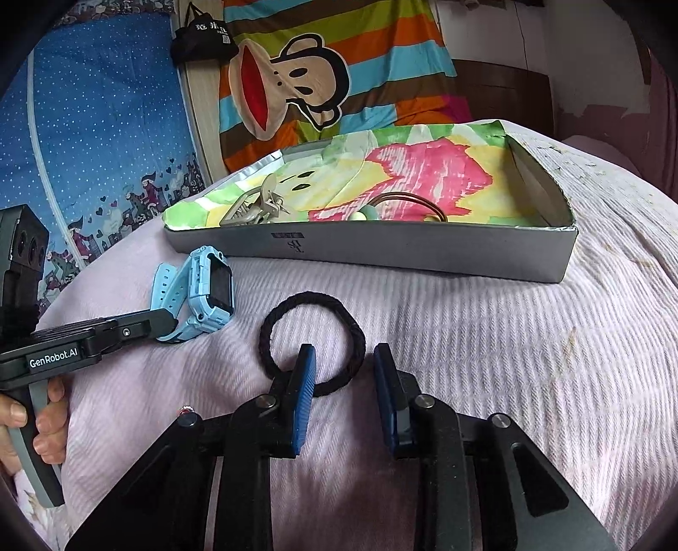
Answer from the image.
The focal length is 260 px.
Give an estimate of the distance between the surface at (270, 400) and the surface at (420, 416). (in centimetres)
Around 4.7 cm.
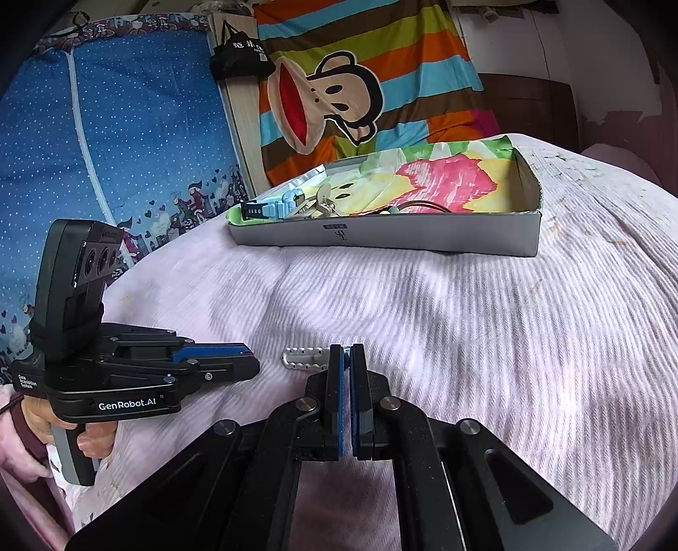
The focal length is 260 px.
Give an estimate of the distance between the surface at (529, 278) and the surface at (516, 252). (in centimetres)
Around 3.0 cm.
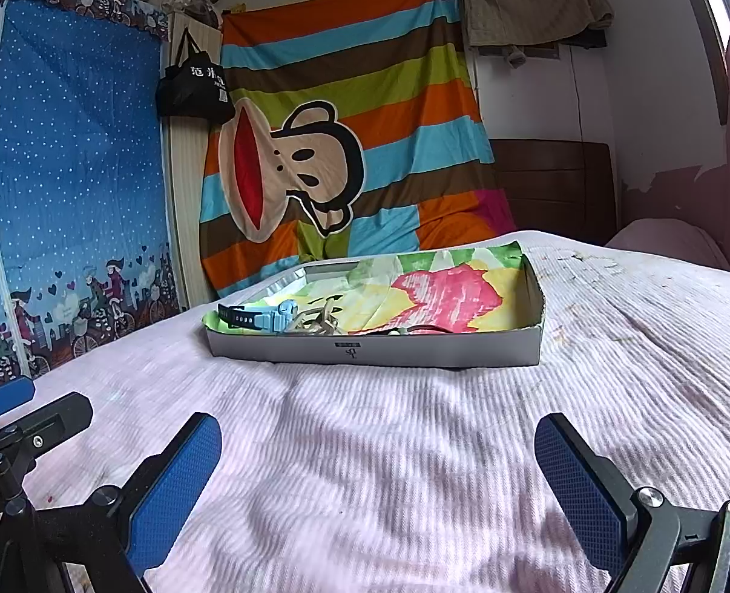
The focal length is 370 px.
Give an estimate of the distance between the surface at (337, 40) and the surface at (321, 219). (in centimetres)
Around 96.4 cm.
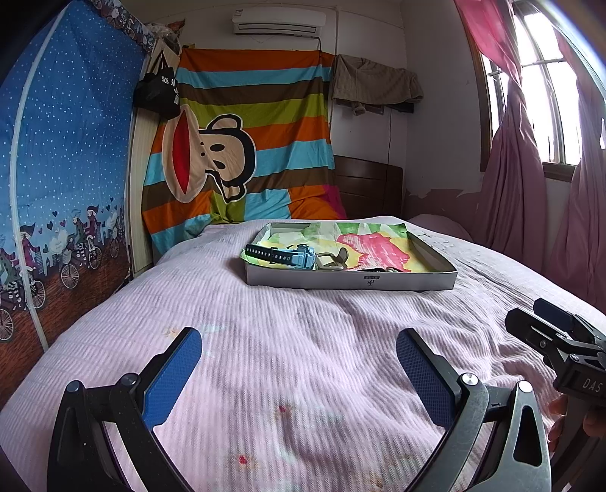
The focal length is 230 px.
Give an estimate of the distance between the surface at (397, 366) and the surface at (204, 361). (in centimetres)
Around 18.3 cm.
